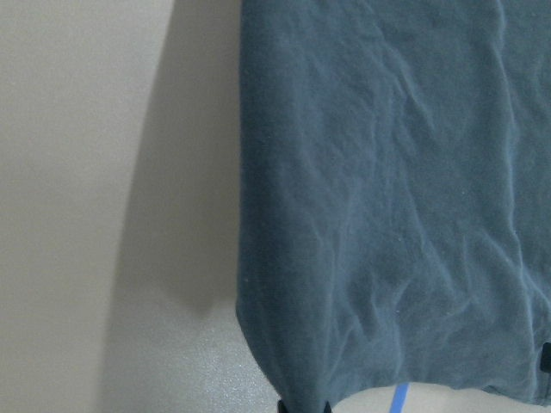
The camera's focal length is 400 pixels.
the spot at pixel (539, 63) camera distance: 26.5 cm
which nearer the spot at pixel (498, 361) or the spot at pixel (262, 40): the spot at pixel (262, 40)
which farther the spot at pixel (479, 369) or the spot at pixel (252, 222): the spot at pixel (479, 369)
